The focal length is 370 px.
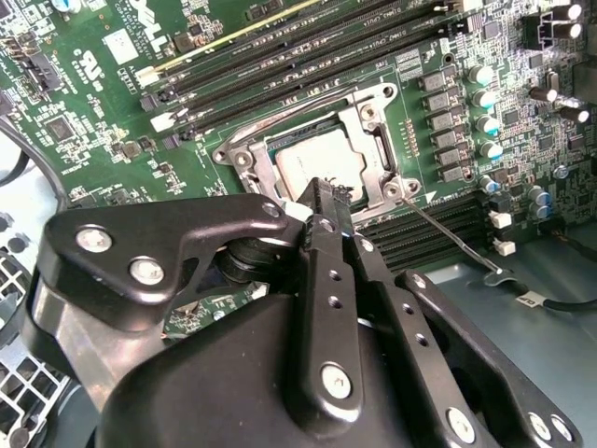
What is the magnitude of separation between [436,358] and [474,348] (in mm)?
24

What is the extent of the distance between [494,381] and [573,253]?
165 mm

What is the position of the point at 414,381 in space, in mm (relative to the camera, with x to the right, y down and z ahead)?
(23, 32, 73)

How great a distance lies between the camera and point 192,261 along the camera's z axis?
0.094m

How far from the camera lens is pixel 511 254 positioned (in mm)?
229

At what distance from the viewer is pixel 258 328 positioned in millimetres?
77

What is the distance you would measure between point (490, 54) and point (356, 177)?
88 mm

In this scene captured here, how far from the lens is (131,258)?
0.074m

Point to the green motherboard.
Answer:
(104, 111)

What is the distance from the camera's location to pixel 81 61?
0.589 ft

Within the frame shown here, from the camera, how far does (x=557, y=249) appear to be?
0.217 metres

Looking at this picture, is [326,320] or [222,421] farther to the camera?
[326,320]

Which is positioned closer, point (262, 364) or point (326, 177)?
point (262, 364)

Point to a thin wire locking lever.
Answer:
[456,241]

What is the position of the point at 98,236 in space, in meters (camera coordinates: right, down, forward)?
(-0.040, 0.003, 0.075)

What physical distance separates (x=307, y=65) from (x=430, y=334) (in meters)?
0.140

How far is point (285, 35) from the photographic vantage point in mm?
173

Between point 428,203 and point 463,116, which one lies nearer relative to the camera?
point 463,116

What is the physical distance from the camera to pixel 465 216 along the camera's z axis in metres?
0.220
